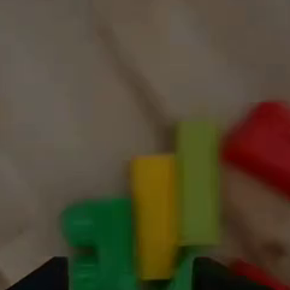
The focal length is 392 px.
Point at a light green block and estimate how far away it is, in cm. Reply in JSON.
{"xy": [199, 179], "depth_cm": 22.8}
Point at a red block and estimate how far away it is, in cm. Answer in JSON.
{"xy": [285, 148], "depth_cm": 21.1}
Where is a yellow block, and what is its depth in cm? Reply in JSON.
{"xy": [153, 214], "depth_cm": 22.8}
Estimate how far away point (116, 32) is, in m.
0.23
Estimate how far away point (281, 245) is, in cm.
24.9
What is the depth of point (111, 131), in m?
0.24
